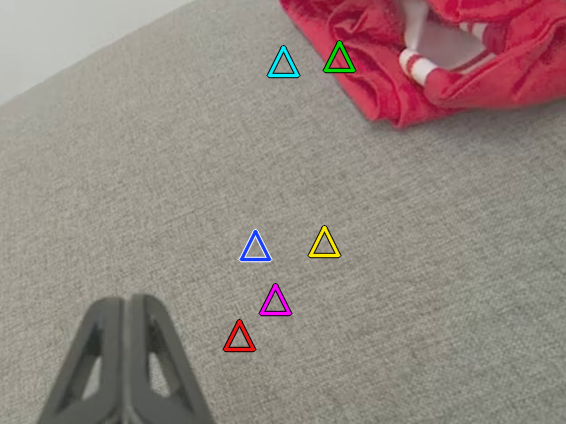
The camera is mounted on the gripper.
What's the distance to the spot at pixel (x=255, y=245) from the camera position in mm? 221 mm.
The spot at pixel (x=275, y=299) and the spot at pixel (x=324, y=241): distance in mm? ~27 mm
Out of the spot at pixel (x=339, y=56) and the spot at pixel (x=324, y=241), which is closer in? It looks like the spot at pixel (x=324, y=241) is nearer.
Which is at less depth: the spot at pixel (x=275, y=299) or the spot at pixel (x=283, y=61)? The spot at pixel (x=275, y=299) is closer.
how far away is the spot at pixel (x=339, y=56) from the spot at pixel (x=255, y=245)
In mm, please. Approximately 101 mm.
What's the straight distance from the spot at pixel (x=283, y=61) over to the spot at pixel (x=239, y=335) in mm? Somewhere around 157 mm.
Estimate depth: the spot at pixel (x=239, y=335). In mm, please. 195 mm or so.
